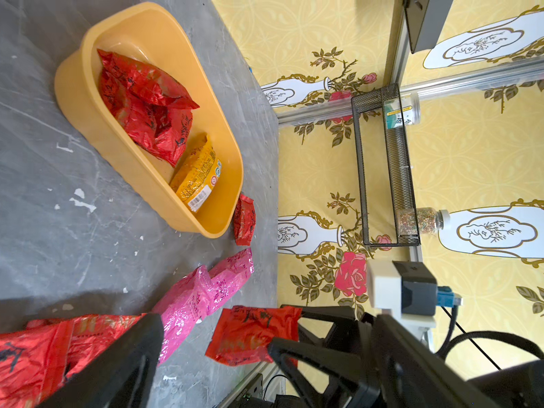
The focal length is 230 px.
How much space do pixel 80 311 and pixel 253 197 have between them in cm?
42.0

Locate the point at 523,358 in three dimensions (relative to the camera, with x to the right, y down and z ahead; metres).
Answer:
(0.602, 0.347, 0.578)

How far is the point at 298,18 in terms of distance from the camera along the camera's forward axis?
1.744 feet

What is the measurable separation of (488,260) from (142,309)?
0.81 m

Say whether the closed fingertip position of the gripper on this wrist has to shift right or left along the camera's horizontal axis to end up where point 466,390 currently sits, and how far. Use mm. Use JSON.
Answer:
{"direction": "right", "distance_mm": 54}

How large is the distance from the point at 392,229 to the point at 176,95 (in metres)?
0.69

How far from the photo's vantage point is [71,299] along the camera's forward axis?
0.20 m

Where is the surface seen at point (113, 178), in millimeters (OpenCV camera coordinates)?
(-173, -26, 241)

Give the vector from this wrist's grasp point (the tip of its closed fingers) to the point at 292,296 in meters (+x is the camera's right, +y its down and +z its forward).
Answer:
(0.070, 0.243, 0.682)

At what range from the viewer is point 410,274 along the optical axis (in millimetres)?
182

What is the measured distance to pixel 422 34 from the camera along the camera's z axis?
0.40 metres

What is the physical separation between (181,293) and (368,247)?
614 mm

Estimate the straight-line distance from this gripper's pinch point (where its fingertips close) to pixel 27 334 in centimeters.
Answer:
17.3

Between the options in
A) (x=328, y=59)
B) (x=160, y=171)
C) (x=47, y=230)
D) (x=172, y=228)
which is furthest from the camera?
(x=328, y=59)

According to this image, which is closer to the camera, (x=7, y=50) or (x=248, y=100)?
(x=7, y=50)

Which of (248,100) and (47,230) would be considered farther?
(248,100)

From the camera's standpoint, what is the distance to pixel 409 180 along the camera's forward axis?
0.65 m

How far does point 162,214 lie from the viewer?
0.29 m

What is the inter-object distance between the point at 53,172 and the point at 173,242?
157 mm

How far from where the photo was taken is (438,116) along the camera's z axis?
73.3cm

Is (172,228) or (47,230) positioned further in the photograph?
(172,228)

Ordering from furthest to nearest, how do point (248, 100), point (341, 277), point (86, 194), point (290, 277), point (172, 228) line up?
1. point (290, 277)
2. point (341, 277)
3. point (248, 100)
4. point (172, 228)
5. point (86, 194)

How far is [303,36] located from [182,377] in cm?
71.3

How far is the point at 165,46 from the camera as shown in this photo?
271 mm

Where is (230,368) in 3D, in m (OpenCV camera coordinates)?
(-0.082, 0.295, 0.442)

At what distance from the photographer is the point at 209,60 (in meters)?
0.43

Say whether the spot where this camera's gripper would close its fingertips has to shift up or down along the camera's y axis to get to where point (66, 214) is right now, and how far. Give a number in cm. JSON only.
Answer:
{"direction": "up", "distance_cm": 4.0}
